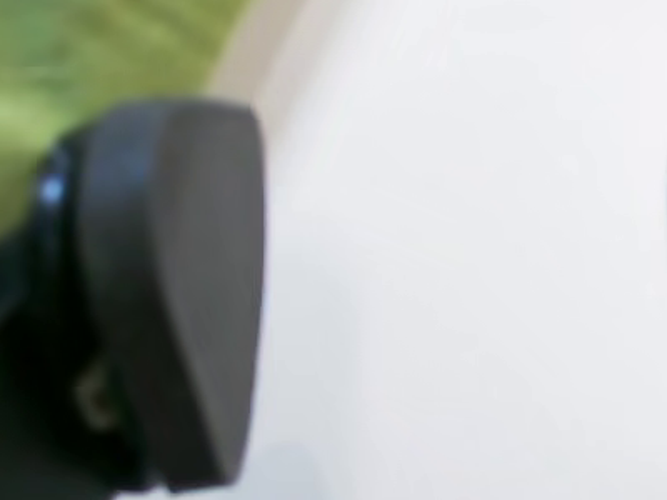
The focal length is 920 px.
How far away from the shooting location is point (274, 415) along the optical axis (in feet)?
0.575

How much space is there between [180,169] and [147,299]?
0.013 meters

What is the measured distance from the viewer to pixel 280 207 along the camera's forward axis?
18.2cm

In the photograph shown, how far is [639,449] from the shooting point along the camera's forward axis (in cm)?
17.7

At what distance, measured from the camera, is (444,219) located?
184 mm

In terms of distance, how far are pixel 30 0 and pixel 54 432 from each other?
108mm

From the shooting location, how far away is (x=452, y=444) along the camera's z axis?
176 millimetres

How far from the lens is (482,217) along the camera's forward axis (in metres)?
0.184

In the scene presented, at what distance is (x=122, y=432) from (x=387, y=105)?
111mm

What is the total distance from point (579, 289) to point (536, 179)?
0.97 inches

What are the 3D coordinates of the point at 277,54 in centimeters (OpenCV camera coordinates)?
(-1.0, -4.0, 18.8)

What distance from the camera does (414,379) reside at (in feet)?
0.582

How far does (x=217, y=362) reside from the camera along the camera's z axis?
93 millimetres

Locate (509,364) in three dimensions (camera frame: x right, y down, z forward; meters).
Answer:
(0.035, 0.023, 0.179)

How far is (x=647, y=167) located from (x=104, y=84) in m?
0.110

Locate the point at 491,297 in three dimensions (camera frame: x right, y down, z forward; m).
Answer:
(0.032, 0.010, 0.181)

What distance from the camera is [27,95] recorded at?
0.565 ft
